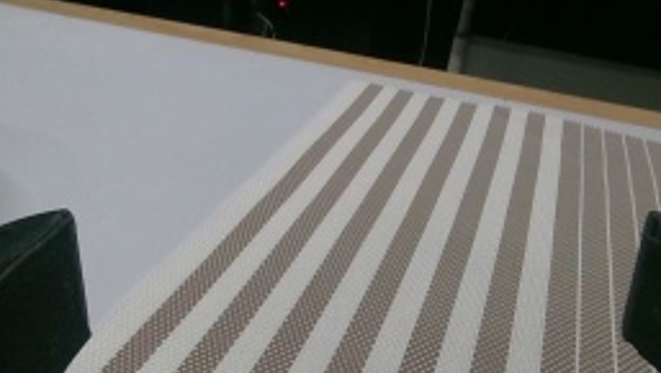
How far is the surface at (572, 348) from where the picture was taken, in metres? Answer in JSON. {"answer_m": 0.201}
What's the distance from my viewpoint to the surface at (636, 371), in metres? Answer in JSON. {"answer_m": 0.194}
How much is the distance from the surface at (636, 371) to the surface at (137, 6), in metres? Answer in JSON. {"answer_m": 1.431}
